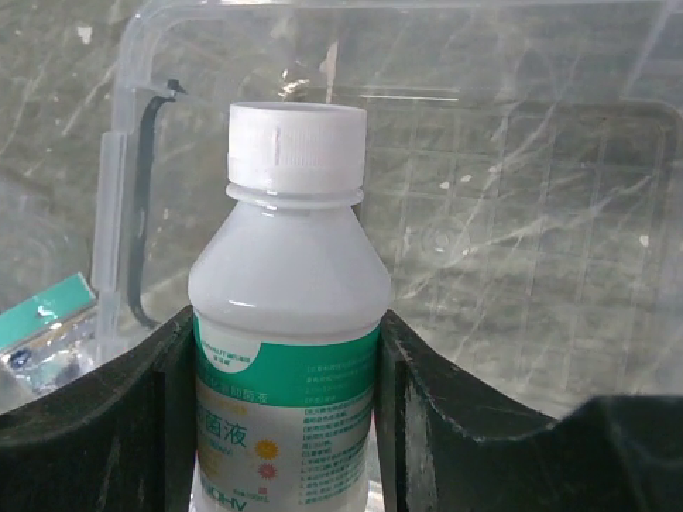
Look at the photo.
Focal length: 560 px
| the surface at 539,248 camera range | 27.1 cm |
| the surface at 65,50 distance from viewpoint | 36.4 cm |
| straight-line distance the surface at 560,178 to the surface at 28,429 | 24.9 cm |
